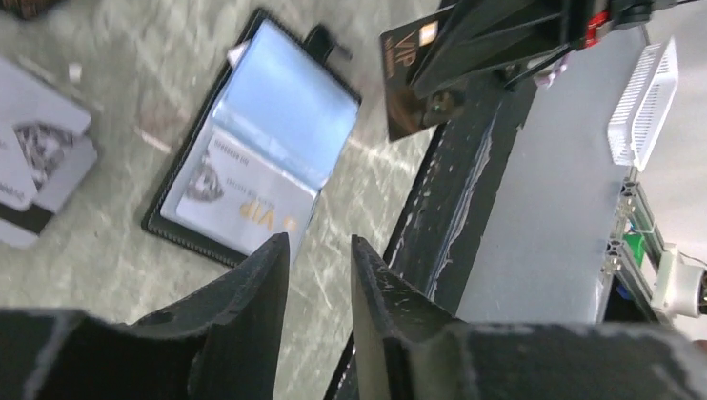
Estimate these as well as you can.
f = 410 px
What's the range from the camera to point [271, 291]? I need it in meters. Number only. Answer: 0.10
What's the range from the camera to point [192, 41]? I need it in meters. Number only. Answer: 0.24
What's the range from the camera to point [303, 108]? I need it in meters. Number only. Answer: 0.28
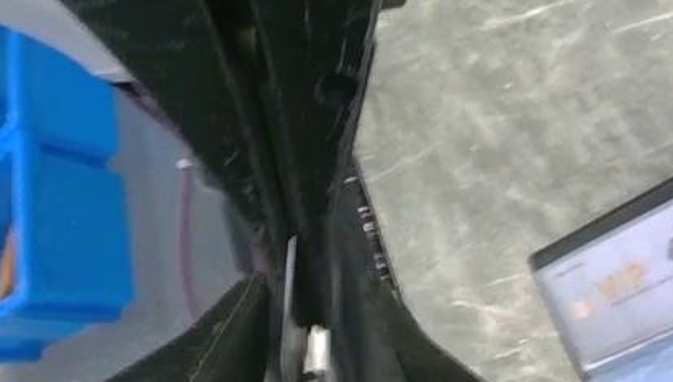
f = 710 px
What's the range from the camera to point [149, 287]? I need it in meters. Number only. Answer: 0.64
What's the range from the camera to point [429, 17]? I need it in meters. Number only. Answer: 0.50
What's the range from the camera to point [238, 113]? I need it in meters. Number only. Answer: 0.13
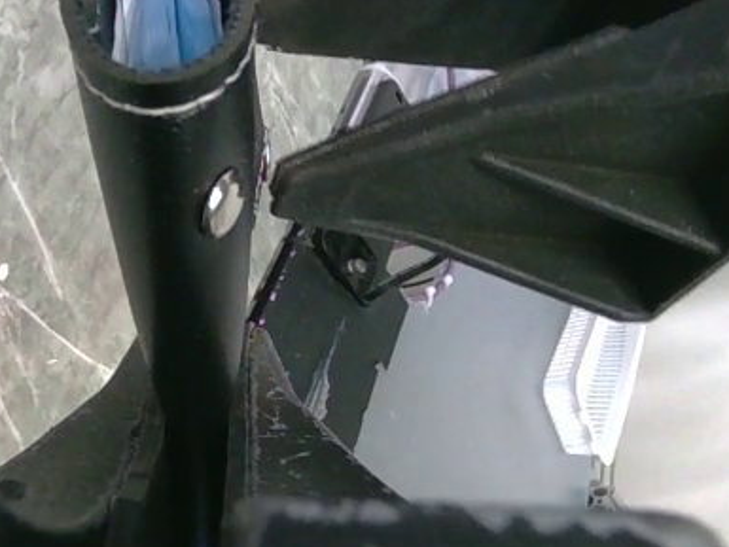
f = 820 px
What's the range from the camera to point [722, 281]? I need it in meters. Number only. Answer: 1.28
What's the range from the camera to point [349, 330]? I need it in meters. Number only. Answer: 0.56
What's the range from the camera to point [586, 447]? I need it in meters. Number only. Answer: 0.86
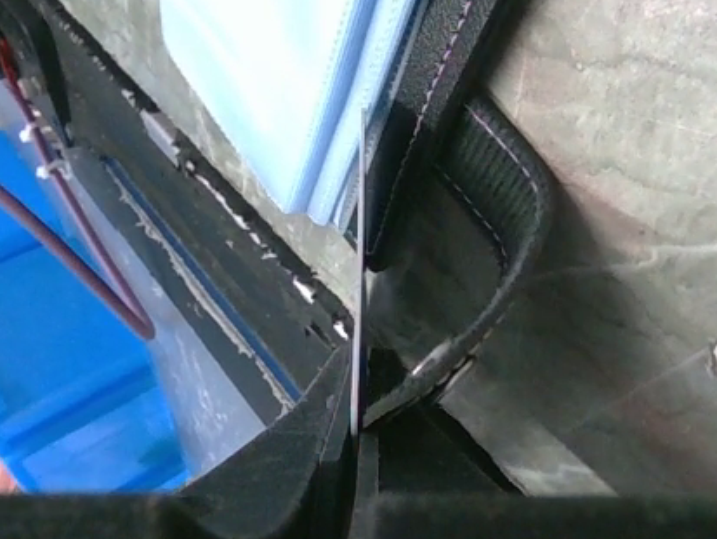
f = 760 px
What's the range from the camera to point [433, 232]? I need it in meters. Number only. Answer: 0.14
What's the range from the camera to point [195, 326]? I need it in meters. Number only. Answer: 0.35
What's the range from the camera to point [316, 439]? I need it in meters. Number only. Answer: 0.10
